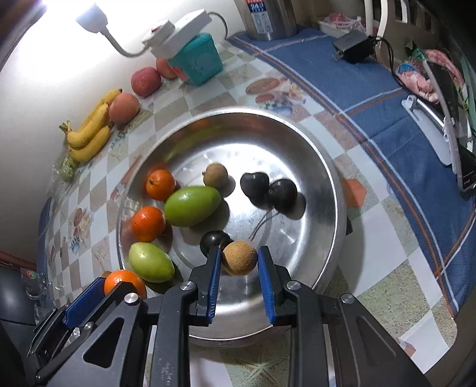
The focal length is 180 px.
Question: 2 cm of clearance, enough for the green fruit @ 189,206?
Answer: no

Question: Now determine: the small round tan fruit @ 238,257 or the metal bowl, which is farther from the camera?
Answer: the metal bowl

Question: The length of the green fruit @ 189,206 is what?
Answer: 5.7 cm

